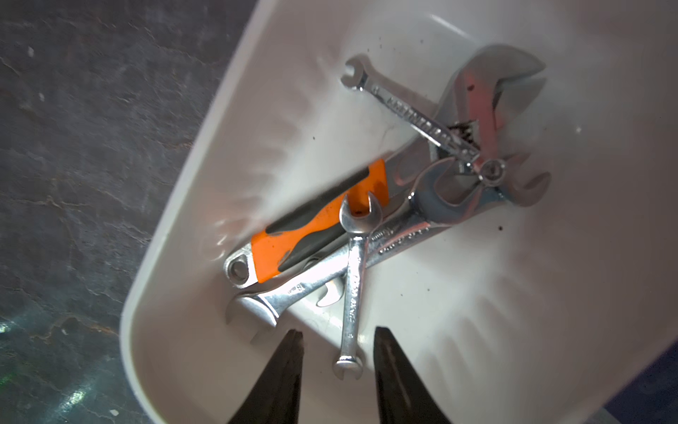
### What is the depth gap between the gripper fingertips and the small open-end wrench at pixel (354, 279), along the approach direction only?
0.050 meters

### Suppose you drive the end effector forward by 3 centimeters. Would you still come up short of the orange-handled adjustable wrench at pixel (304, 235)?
Yes

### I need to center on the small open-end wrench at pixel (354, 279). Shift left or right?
Right

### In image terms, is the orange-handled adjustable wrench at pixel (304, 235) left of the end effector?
Yes

